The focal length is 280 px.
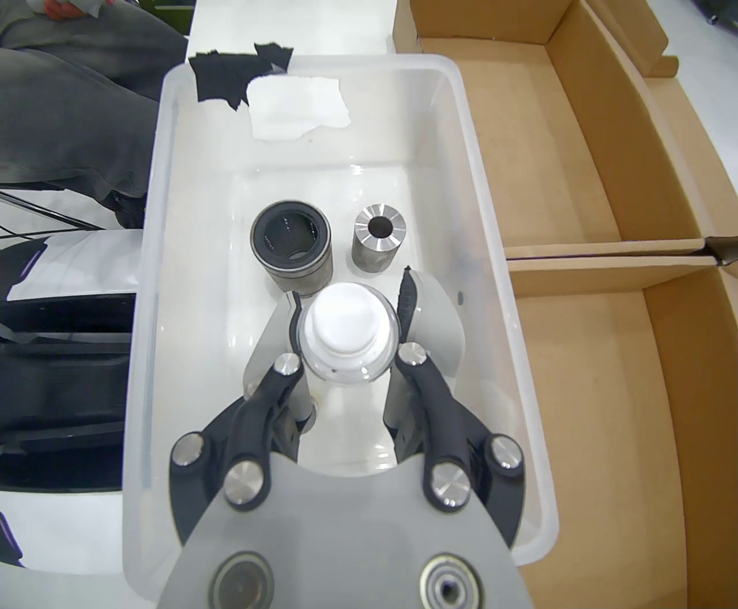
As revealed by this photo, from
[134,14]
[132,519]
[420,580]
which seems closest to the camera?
[420,580]

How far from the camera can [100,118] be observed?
14.29 inches

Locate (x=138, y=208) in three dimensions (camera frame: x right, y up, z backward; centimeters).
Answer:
(-49.8, 18.9, -60.0)

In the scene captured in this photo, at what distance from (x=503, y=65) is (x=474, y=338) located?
1.157 feet

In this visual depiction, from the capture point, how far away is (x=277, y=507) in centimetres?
5.4

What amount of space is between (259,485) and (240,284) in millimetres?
204

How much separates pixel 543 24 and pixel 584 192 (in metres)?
0.226

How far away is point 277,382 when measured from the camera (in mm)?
82

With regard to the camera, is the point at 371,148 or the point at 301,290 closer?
the point at 301,290

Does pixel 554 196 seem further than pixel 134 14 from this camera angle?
No

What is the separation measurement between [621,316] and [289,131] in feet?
1.133

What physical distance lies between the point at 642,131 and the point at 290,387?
14.85 inches

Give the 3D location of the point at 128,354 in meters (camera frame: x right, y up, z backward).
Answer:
(-0.438, -0.117, -0.507)

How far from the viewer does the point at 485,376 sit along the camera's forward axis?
0.163m

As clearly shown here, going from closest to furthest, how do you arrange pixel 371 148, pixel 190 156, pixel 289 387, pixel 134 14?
pixel 289 387 → pixel 190 156 → pixel 371 148 → pixel 134 14

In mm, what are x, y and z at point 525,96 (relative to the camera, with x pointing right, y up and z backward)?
(194, 230, -306)

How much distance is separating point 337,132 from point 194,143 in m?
0.112

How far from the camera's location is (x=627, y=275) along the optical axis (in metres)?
0.205

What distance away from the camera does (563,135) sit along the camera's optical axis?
295 mm

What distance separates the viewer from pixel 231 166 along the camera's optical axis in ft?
0.841

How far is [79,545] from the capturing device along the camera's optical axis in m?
0.357

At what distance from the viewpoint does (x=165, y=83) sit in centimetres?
16.7

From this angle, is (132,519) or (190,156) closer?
(132,519)
